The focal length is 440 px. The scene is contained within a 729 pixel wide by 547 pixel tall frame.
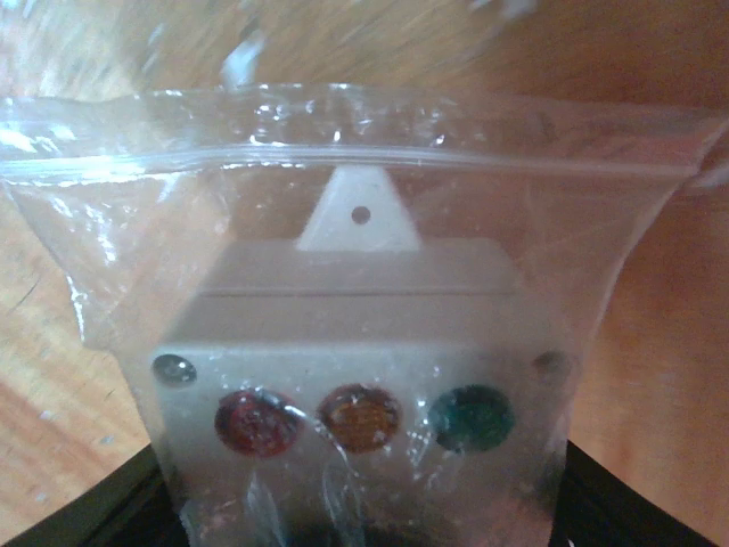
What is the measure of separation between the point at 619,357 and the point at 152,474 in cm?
17.1

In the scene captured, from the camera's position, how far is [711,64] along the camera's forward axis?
0.380ft

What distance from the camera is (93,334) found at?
0.408 feet

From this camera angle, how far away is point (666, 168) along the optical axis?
13.0cm

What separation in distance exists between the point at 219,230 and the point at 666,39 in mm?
124

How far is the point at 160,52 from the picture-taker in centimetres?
9.2

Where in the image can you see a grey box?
(354,331)

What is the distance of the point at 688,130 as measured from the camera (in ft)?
0.409

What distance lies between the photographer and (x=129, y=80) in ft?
0.308

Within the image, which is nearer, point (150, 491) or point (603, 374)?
point (150, 491)

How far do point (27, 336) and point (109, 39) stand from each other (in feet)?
0.273

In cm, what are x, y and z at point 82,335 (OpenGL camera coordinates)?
(-7.8, -1.8, -12.4)

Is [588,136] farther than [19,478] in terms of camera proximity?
No

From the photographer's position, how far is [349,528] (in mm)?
63

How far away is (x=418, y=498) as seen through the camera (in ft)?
0.205

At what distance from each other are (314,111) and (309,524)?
0.277 feet

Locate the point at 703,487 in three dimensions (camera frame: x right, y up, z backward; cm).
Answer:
(19.0, -12.0, -24.4)

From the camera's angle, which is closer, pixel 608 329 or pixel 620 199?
pixel 620 199

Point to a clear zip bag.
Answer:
[365, 228]
